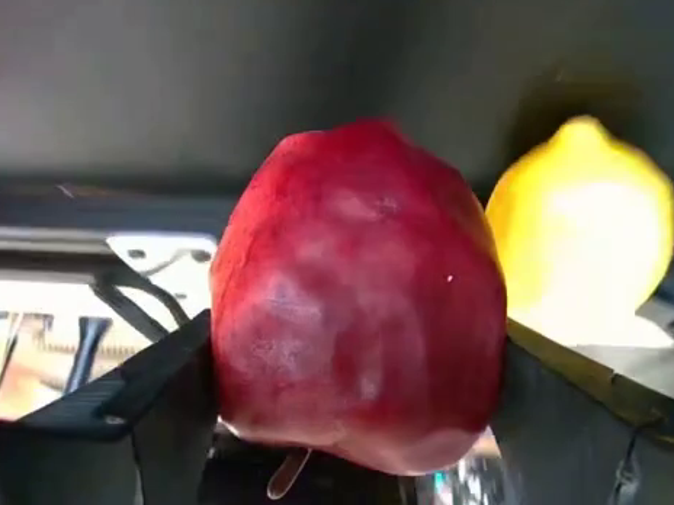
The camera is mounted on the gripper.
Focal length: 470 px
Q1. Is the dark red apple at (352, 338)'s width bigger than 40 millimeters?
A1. Yes.

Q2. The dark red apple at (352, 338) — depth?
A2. 7.9 centimeters.

